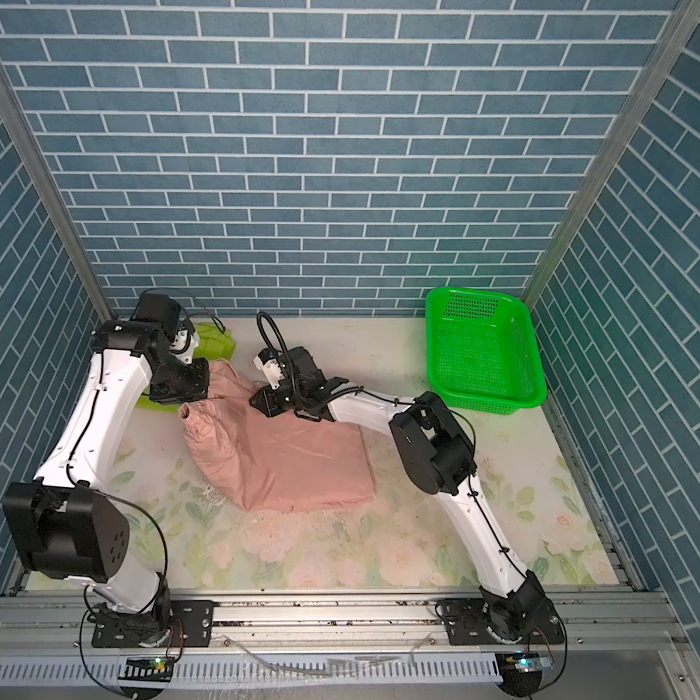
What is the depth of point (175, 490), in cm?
91.7
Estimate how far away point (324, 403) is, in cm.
80.4
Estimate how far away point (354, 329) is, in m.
1.23
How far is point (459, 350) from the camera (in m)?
1.17
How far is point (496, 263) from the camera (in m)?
1.14
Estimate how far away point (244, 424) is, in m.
1.00
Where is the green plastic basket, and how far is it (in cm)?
(483, 347), 118.2 cm
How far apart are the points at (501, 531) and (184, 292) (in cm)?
95.9
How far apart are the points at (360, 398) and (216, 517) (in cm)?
40.1
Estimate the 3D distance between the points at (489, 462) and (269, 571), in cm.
53.1
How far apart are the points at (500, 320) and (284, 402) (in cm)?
67.4
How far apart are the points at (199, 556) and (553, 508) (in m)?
0.73
